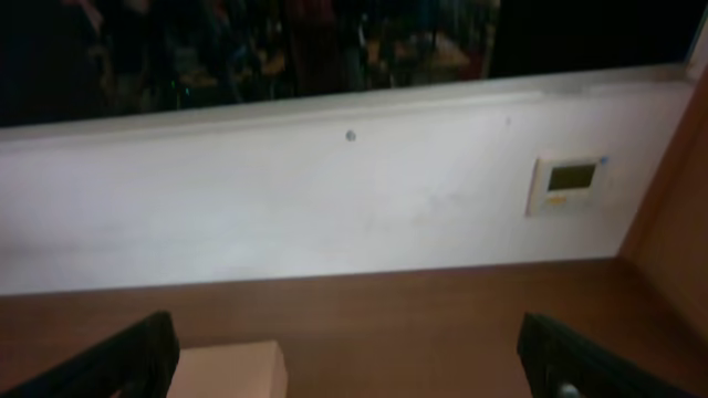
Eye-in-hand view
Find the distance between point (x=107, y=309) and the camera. About 78.8 cm.
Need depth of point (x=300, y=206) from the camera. About 72.1 cm.
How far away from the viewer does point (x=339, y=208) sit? About 72.5 cm.
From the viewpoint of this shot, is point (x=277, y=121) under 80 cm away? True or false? True.
